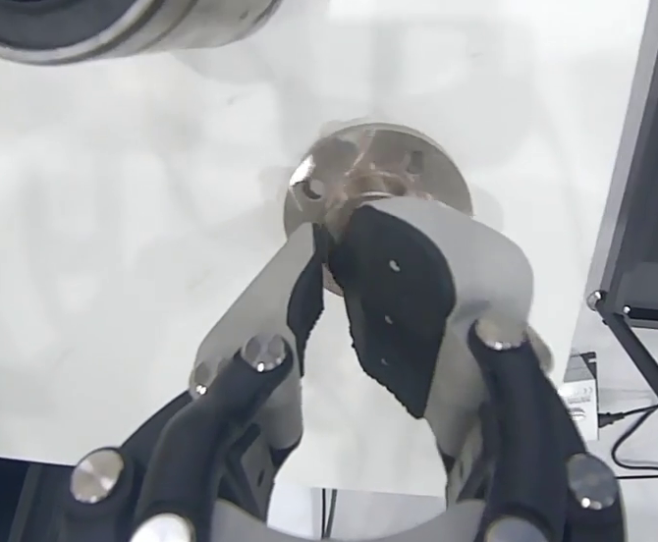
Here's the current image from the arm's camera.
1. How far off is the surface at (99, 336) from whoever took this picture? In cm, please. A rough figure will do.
It's about 18 cm away.
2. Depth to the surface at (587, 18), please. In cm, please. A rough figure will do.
Close to 11 cm.
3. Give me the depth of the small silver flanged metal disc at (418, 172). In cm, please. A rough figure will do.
About 13 cm from the camera.
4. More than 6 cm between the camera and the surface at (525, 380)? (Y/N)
Y
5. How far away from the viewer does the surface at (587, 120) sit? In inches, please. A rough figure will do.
5 in.
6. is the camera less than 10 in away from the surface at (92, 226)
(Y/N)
Y
